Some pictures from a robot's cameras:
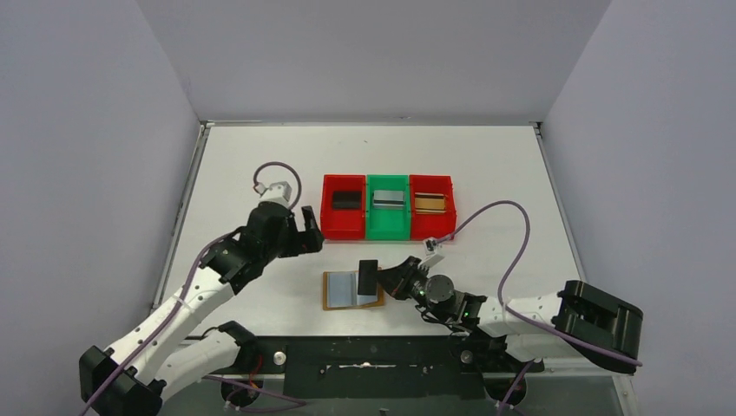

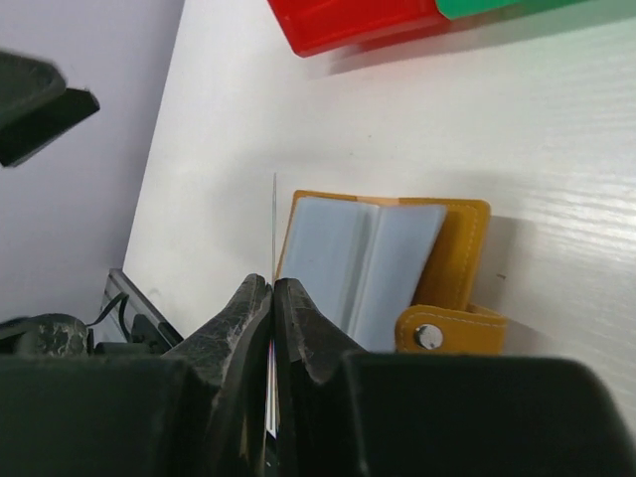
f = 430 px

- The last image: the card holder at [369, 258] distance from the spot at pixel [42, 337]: 32 cm.
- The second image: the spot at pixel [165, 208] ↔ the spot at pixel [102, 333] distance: 23 cm.
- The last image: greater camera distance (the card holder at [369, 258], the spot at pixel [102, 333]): The spot at pixel [102, 333].
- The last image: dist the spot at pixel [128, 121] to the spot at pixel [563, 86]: 62 cm.
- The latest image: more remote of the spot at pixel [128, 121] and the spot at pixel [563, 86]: The spot at pixel [128, 121].
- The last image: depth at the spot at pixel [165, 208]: 53 cm.
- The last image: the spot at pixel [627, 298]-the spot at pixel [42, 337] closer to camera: The spot at pixel [627, 298].
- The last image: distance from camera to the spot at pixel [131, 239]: 63 cm.
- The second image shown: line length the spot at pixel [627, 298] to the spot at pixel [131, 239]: 62 cm.
